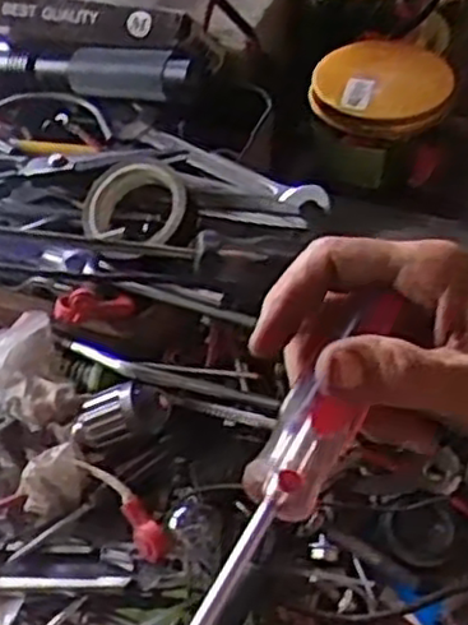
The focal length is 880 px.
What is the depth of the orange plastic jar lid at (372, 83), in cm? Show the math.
Endpoints: (308, 90), (454, 90)
Actual size: about 9.1 cm
Apparent size = 454 - 308 = 146 px
Distance = focal length * actual size / apparent size = 880 * 9.1 / 146 = 54.8 cm
